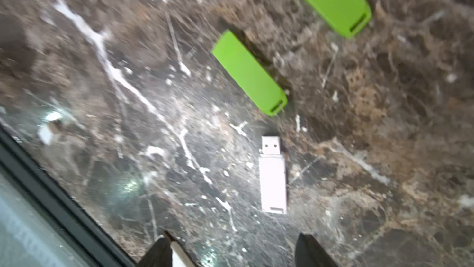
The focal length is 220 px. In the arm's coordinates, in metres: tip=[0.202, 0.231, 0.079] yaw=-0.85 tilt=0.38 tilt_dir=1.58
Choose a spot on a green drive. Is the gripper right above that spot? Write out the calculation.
Green drive: at (249, 72)
Spot straight below the gripper: (262, 181)
Gap right in the picture ≈ -0.010 m
Gap up in the picture ≈ 0.070 m
Picture right, in the arm's axes = (cos(yaw), sin(yaw)) = (cos(-0.85), sin(-0.85)) = (0.660, -0.751)
Picture up, in the arm's axes = (-sin(yaw), cos(yaw)) = (0.751, 0.660)
Move = gap right × picture right + gap up × picture up = -0.010 × (0.660, -0.751) + 0.070 × (0.751, 0.660) = (0.046, 0.054) m
Target = tip + move = (0.202, 0.231) + (0.046, 0.054) = (0.248, 0.285) m
Distance to move = √(0.046² + 0.054²) = 0.071 m
Lined up (within 0.02 m)? 0.071 ≥ 0.02, so no
